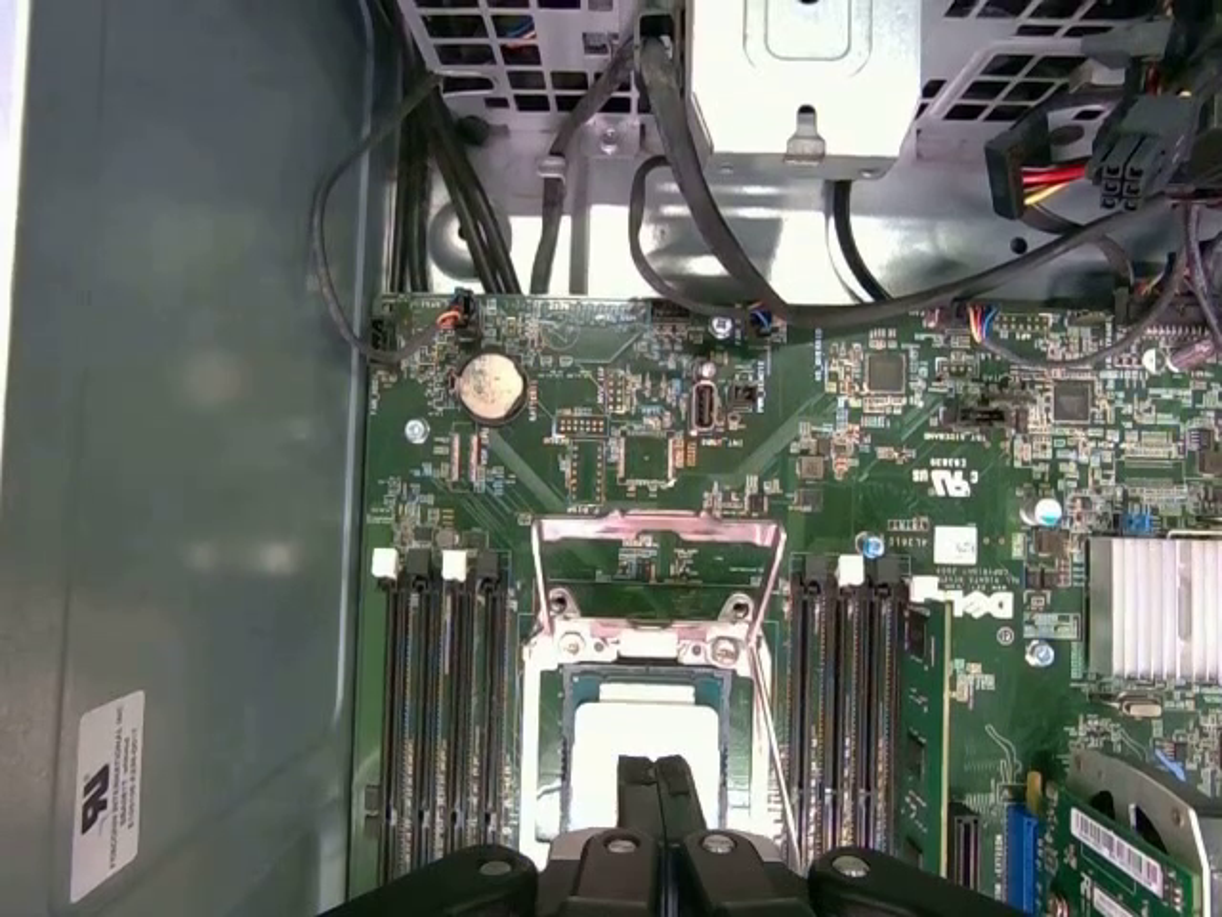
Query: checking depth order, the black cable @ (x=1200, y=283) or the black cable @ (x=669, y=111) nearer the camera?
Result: black cable @ (x=669, y=111)
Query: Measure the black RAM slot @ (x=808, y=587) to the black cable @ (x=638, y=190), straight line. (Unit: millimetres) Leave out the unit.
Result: 123
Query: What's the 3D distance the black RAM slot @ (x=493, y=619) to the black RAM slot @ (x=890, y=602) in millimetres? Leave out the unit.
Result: 121
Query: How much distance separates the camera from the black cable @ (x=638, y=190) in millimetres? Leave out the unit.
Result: 198
